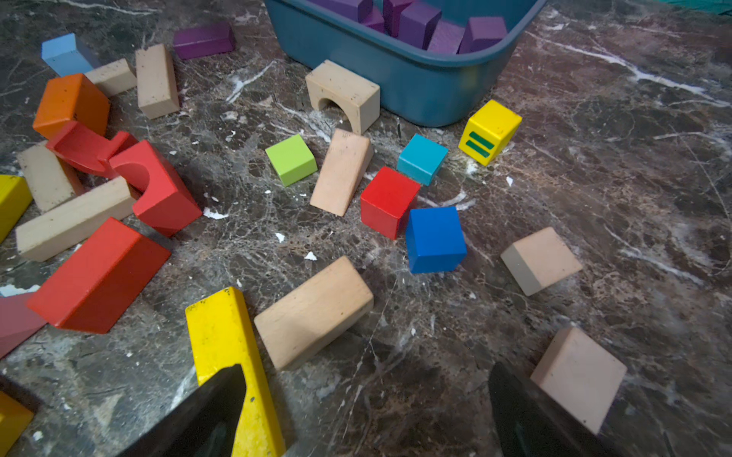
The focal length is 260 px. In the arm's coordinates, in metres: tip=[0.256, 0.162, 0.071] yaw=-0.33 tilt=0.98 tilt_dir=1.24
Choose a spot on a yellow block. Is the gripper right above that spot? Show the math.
Yellow block: at (221, 336)
Where the gripper would land: (365, 385)
Gap right in the picture ≈ -0.081 m
Gap up in the picture ≈ 0.022 m
Picture right, in the arm's axes = (cos(yaw), sin(yaw)) = (cos(-0.33), sin(-0.33)) = (0.946, -0.324)
Picture up, in the arm's axes = (-sin(yaw), cos(yaw)) = (0.324, 0.946)
Move = gap right × picture right + gap up × picture up = -0.081 × (0.946, -0.324) + 0.022 × (0.324, 0.946) = (-0.069, 0.047) m
Goal = tip + move = (0.256, 0.162) + (-0.069, 0.047) = (0.187, 0.209) m
Length of the move = √((-0.069)² + 0.047²) = 0.083 m
Lined up (within 0.02 m)? 0.083 ≥ 0.02, so no
